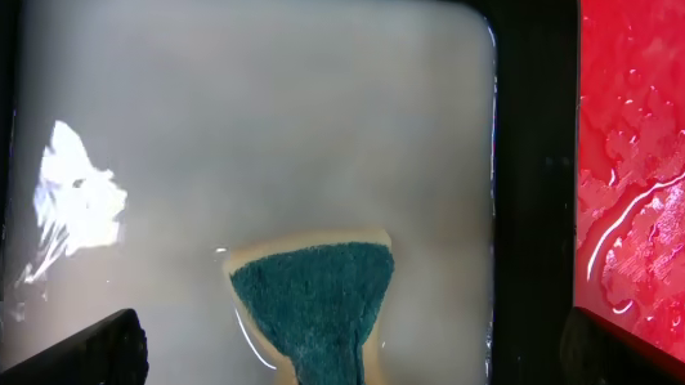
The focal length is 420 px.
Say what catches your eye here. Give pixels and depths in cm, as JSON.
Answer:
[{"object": "green-and-yellow sponge", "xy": [316, 325], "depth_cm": 11.4}]

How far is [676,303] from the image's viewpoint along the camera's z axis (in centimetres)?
17.7

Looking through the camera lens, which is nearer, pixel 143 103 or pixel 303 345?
pixel 303 345

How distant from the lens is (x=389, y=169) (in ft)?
0.518

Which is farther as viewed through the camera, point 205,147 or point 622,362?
point 205,147

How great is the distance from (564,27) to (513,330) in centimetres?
10.7

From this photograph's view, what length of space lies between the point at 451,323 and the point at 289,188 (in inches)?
3.19

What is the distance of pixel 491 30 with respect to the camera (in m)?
0.163

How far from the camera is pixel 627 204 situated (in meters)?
0.173

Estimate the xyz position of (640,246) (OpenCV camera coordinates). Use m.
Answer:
(0.128, 0.023, 0.174)

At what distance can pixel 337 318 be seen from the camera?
116mm

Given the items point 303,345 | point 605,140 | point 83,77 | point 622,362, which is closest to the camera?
point 622,362

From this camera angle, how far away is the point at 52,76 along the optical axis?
141 mm

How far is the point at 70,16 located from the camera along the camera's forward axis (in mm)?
142

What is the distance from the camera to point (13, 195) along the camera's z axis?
140 mm

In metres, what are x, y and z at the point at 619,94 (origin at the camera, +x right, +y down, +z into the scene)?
(0.118, -0.042, 0.172)

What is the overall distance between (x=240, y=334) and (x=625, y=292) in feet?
0.519

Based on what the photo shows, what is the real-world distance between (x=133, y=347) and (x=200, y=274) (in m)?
0.056
